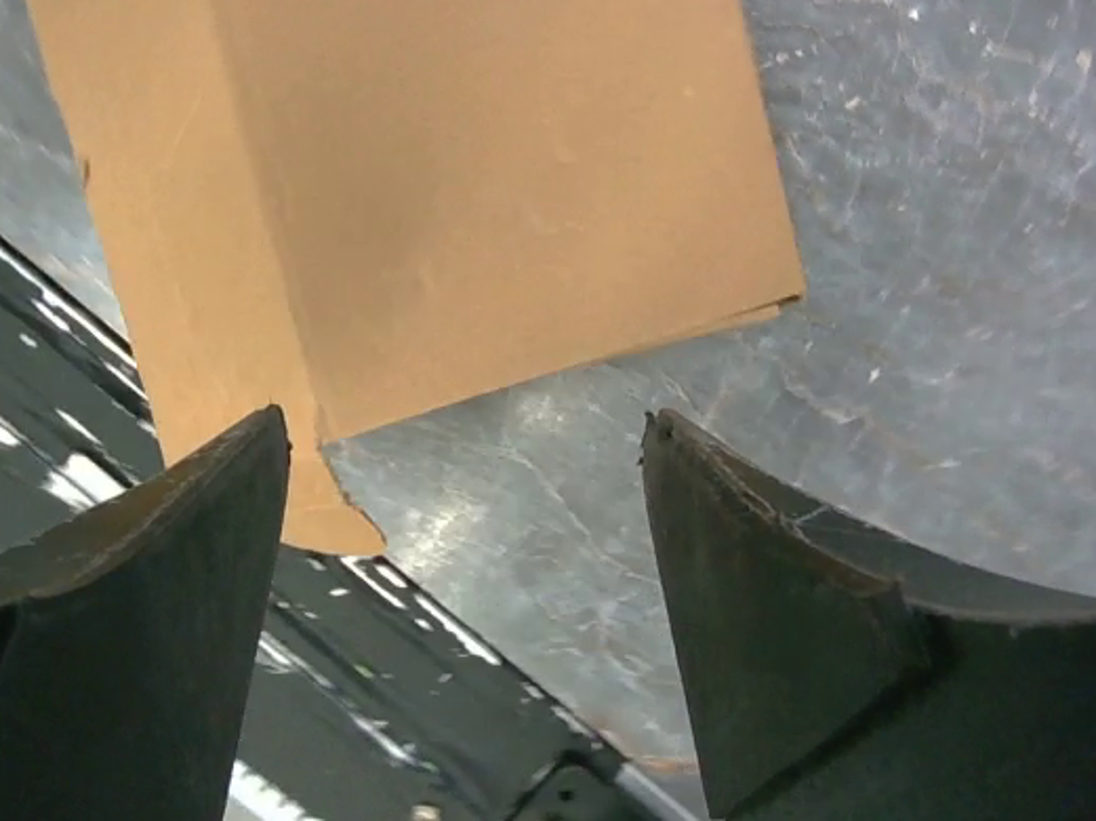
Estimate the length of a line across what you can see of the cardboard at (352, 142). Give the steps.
Physical span ≈ 22.3 cm
Edges: (96, 215), (744, 32)
Span in pixels = √((744 - 96)² + (215 - 32)²) = 673 px
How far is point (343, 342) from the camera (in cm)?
23.6
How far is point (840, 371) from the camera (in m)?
0.361
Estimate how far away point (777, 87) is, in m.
0.351
